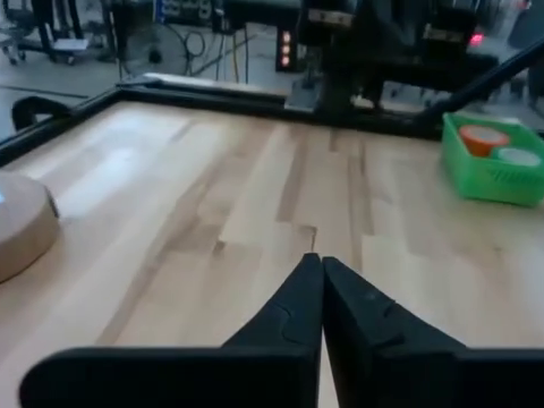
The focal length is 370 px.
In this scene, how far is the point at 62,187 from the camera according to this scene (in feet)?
1.419

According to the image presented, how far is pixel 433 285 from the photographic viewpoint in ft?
1.053

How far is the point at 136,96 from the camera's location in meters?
0.669

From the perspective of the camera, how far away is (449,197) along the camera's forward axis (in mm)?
443

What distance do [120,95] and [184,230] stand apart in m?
0.408

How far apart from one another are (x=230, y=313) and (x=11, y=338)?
5.94 inches

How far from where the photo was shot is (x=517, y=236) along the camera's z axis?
1.254 ft

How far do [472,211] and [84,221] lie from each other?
0.428m

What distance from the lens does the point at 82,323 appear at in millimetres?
272

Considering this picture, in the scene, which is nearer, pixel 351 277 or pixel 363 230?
pixel 351 277

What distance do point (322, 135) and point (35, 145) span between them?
410 millimetres

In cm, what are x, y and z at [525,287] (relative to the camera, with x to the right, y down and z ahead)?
(23.0, 7.5, 31.9)

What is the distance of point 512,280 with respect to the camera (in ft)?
1.072

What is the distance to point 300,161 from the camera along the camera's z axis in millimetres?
509

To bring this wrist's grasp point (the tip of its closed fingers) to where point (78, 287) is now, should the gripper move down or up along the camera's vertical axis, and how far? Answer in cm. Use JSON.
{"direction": "down", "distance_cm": 4.8}

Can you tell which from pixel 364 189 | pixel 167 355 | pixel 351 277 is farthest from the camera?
pixel 364 189

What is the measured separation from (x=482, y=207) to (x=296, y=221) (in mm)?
227

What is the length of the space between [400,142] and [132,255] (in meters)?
0.440

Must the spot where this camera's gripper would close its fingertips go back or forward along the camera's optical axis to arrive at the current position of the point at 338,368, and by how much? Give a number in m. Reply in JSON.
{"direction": "back", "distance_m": 0.025}

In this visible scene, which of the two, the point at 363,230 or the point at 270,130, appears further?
the point at 270,130

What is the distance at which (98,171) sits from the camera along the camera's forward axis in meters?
0.466

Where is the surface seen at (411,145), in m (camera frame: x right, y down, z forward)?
(0.224, -0.093, 0.577)

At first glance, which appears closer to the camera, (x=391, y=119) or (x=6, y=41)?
(x=391, y=119)

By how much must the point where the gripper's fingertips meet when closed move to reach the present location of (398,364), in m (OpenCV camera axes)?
(0.002, 0.002, -0.060)

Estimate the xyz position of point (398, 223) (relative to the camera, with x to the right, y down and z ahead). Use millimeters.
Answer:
(138, 22, 394)

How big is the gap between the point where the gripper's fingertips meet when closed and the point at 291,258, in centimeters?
23.6

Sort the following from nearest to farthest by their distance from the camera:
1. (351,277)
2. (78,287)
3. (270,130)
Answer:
1. (351,277)
2. (78,287)
3. (270,130)
